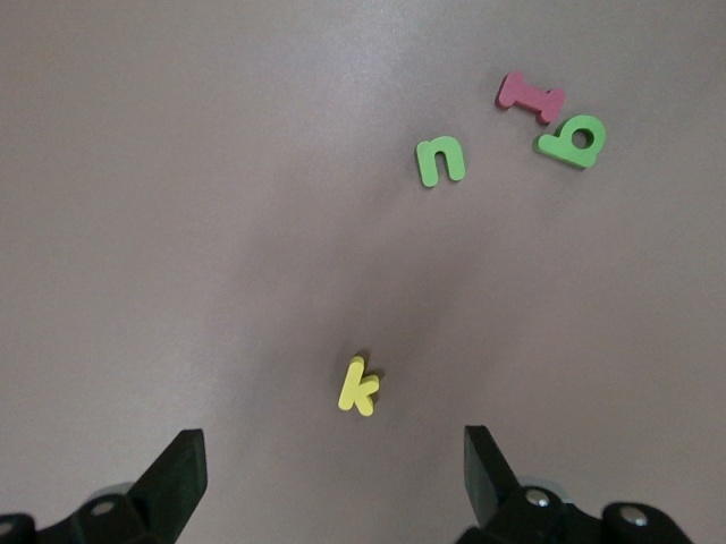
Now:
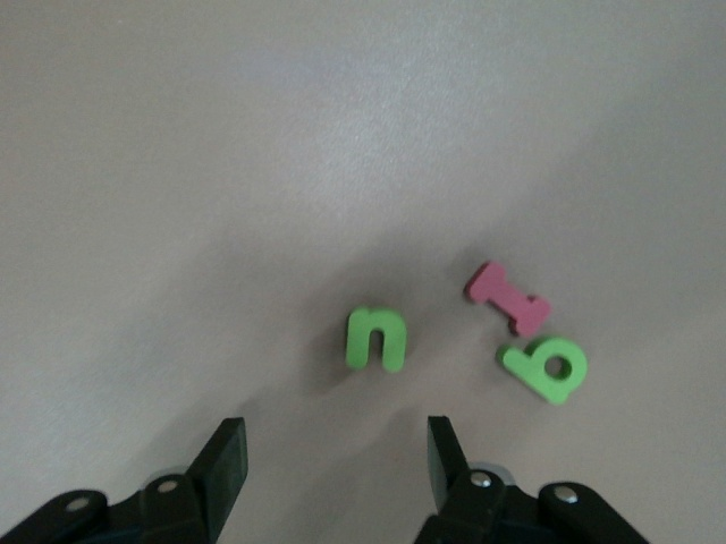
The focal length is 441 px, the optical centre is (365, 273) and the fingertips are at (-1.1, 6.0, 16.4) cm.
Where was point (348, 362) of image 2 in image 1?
[424, 183]
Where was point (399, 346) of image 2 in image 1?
[459, 159]
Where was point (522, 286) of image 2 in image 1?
[539, 84]
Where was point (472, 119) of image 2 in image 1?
out of view
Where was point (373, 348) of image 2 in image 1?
[439, 166]
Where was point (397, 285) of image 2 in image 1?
[444, 114]
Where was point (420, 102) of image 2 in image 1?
out of view
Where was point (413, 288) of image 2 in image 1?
[457, 113]
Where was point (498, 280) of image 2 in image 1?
[519, 85]
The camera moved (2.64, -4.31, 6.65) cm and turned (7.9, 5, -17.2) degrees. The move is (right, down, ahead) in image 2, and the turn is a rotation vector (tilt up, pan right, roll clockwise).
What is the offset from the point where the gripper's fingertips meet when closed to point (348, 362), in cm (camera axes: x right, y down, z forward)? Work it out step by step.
Match in image 1: (424, 183)
Lens distortion: small
With the camera's turn undone = (424, 183) rotated by (-7.9, -5, 17.2) degrees = (399, 260)
Shift in y = 260 - 362 = -102 px
Pixels from centre = 260 - 273 = -13 px
Depth = (focal length × move down - pixels from centre × move ahead) / shift = (441 × (-4.31) - (-13) × 6.65) / (-102) = (-1900.71 - (-86.45)) / (-102) = -1814.26 / (-102) = 17.8 cm
Right of the camera = (x - centre x) × depth / focal length = (348 - 365) × 17.8 / 441 = -0.7 cm
Down from the camera = (y - centre y) × depth / focal length = (362 - 273) × 17.8 / 441 = 3.6 cm
Offset = (right, down, depth) - fingertips = (-0.7, 3.6, 17.8) - (-1.1, 6.0, 16.4) = (0.4, -2.4, 1.4) cm
Would the fingertips close on that exact spot? no
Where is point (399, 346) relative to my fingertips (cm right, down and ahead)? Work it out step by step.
Match in image 1: (459, 159)
Lens distortion: small
With the camera's turn undone = (459, 159) rotated by (-7.9, -5, 17.2) degrees = (438, 248)
Shift in y = 248 - 346 = -98 px
Pixels from centre = 248 - 273 = -25 px
Depth = (focal length × move down - pixels from centre × move ahead) / shift = (441 × (-4.31) - (-25) × 6.65) / (-98) = (-1900.71 - (-166.25)) / (-98) = -1734.46 / (-98) = 17.7 cm
Right of the camera = (x - centre x) × depth / focal length = (399 - 365) × 17.7 / 441 = 1.4 cm
Down from the camera = (y - centre y) × depth / focal length = (346 - 273) × 17.7 / 441 = 2.9 cm
Offset = (right, down, depth) - fingertips = (1.4, 2.9, 17.7) - (-1.1, 6.0, 16.4) = (2.5, -3.1, 1.3) cm
Would the fingertips close on that exact spot? no
